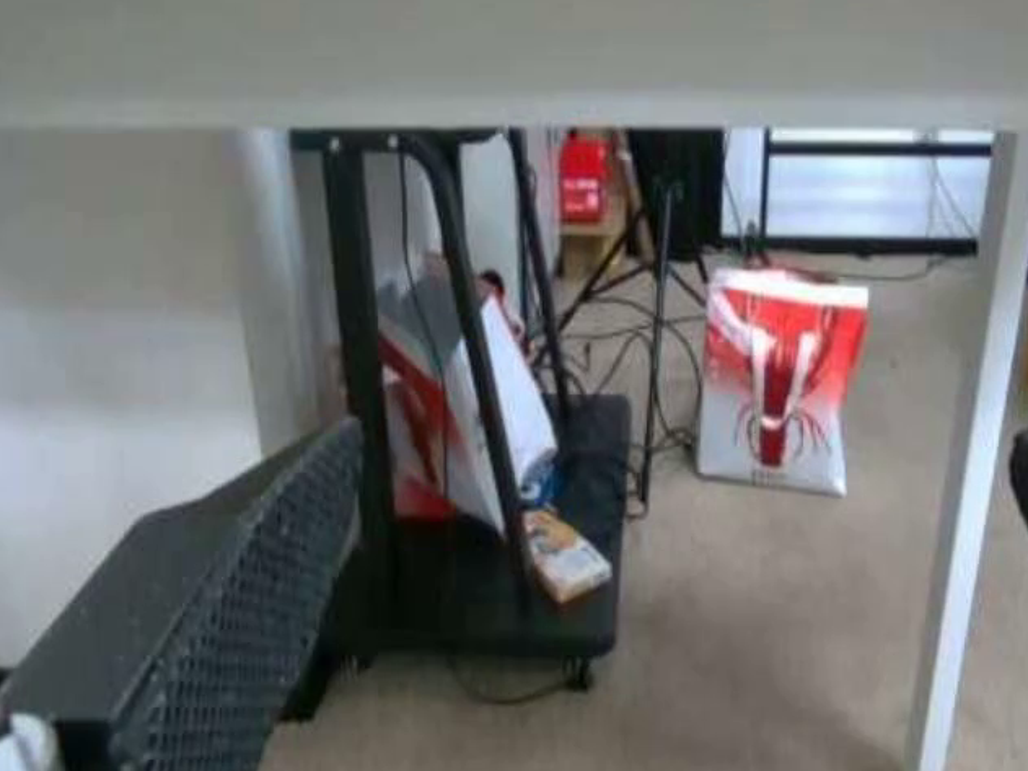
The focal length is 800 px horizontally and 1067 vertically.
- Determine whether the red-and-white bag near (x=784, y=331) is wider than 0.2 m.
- yes
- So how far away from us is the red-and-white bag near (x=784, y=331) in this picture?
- about 1440 mm
